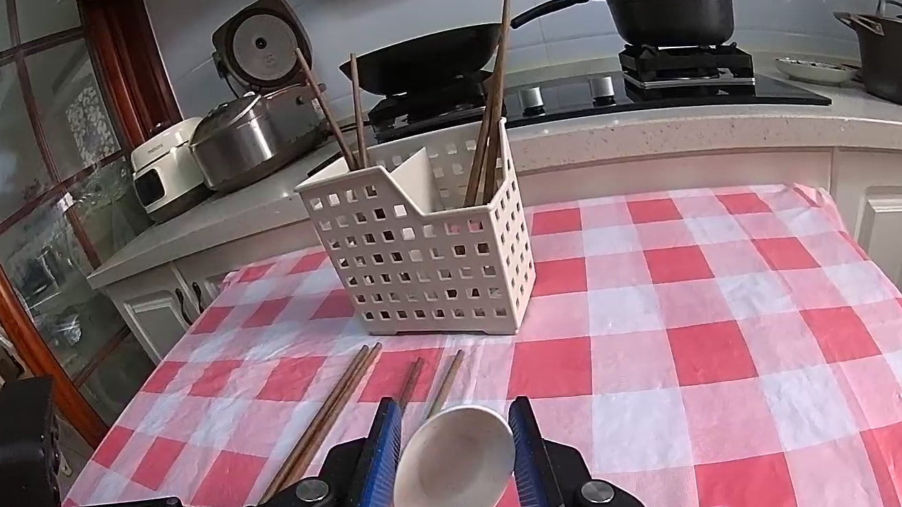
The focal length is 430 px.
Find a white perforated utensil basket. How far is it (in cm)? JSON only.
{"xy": [422, 261], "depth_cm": 30.8}
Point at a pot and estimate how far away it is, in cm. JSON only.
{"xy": [666, 6], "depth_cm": 46.8}
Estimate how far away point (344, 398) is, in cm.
31.5
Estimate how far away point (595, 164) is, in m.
0.46
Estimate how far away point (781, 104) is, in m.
0.39
